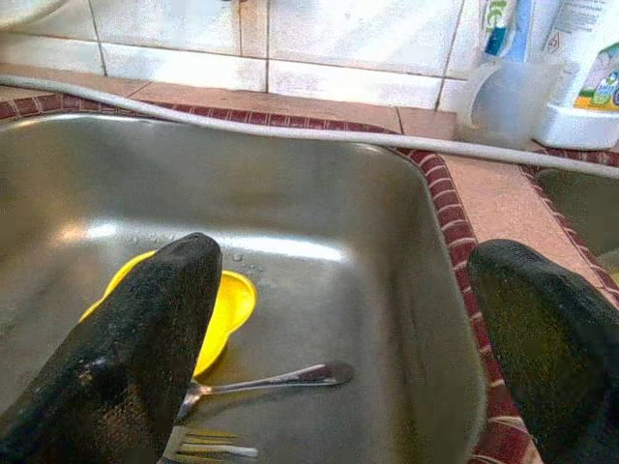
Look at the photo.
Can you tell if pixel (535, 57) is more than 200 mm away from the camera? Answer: yes
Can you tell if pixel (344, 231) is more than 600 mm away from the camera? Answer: no
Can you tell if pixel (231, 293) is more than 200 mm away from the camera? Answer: yes
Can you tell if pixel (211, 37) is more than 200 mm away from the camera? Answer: yes
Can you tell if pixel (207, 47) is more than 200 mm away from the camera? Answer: yes
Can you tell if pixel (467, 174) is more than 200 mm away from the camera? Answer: yes
